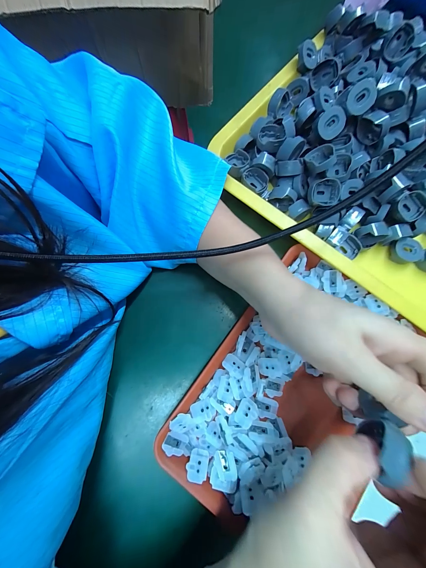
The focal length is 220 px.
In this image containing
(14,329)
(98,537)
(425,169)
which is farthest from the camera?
(425,169)

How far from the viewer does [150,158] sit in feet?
0.654

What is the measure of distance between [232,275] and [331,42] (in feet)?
1.081

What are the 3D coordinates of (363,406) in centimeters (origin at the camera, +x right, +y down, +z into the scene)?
(9.4, 7.7, 13.6)

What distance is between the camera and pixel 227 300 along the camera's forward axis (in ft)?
0.775

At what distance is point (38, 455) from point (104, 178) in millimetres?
203

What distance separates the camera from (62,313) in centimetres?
15.7

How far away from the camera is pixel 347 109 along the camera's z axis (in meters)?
0.210

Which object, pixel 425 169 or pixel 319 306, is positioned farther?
pixel 425 169

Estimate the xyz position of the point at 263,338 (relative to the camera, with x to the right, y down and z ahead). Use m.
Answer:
(0.048, 0.051, 0.207)

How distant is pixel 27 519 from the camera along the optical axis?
0.136 meters

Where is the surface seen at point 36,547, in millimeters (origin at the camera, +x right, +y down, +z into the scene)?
(-109, 164, 135)

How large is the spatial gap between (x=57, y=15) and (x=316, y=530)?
643 mm

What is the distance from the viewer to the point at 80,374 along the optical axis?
15.9cm

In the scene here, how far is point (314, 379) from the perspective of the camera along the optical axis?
0.209m

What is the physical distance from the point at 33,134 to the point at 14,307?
0.107m

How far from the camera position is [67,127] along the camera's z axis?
15.5 cm

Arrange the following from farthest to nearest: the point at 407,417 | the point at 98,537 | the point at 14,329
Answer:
the point at 98,537 → the point at 14,329 → the point at 407,417

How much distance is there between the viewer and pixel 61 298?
0.159m

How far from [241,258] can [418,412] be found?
0.129 m

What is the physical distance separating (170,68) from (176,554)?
866 millimetres

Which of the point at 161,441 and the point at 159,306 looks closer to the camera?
the point at 161,441

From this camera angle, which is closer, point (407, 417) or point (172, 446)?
point (407, 417)
